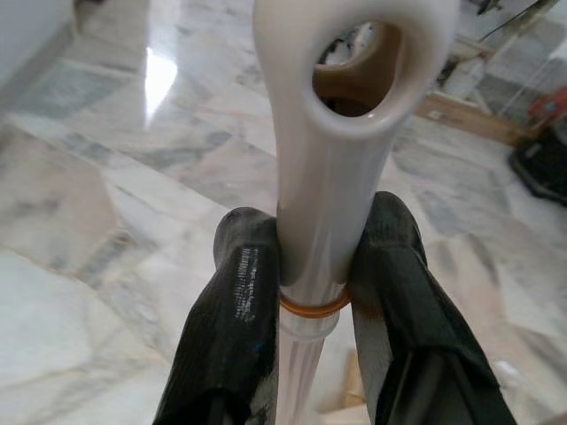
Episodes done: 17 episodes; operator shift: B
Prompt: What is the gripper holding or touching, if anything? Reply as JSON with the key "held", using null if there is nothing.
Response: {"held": "white handle with a hole at its end"}

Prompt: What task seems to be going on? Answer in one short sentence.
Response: The gripper is grasping a long-handled tool by its handle, perhaps to move or use it.

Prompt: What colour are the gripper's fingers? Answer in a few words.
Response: Black

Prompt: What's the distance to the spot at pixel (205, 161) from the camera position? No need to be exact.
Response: ~1.09 m

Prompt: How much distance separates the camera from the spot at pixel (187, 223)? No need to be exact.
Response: ~0.94 m

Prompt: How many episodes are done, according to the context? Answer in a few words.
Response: 17 episodes

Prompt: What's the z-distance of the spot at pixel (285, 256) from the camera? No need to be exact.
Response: ~0.08 m

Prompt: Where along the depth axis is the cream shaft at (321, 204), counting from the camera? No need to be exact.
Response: ~0.07 m

